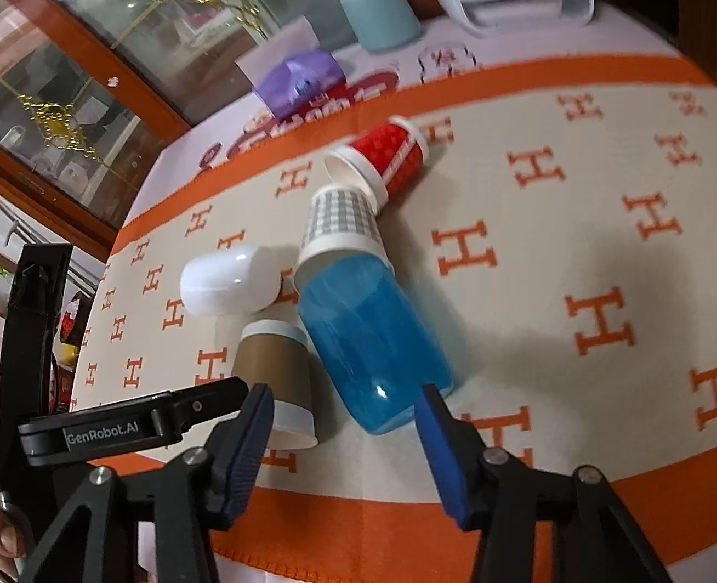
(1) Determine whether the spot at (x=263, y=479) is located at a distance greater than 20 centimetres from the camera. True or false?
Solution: True
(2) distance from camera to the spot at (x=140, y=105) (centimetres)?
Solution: The spot at (x=140, y=105) sits about 61.5 centimetres away.
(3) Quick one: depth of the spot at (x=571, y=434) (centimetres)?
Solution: Looks like 16.6 centimetres.
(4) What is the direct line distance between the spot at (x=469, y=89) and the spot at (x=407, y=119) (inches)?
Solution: The distance is about 3.6 inches.
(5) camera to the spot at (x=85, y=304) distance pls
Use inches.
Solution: 45.5 inches, roughly.
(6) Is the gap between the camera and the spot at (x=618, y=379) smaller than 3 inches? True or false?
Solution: False
